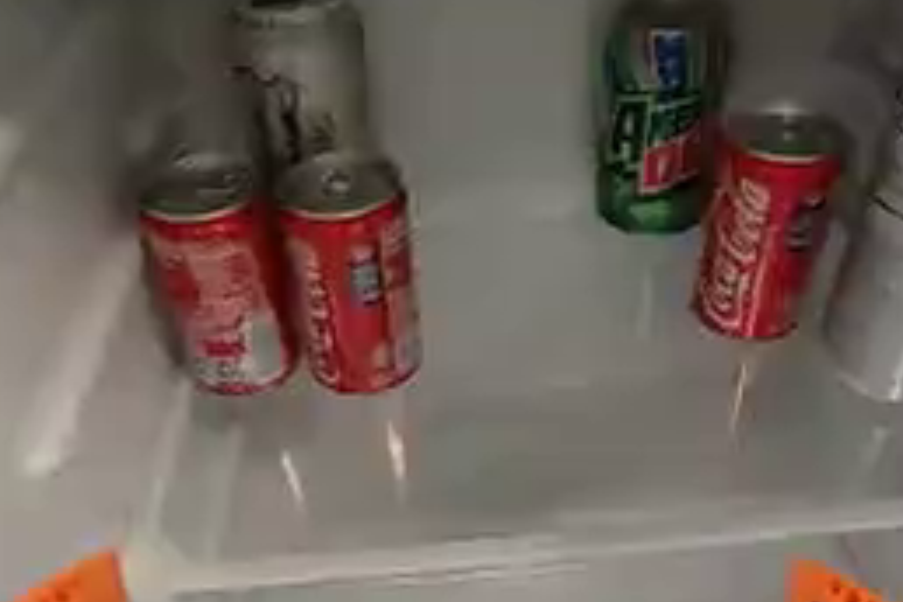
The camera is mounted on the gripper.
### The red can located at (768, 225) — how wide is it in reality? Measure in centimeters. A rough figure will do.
5

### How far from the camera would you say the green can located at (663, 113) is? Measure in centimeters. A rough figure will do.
44

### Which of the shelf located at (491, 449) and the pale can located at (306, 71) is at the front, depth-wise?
pale can

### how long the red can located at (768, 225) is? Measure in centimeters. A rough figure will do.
11

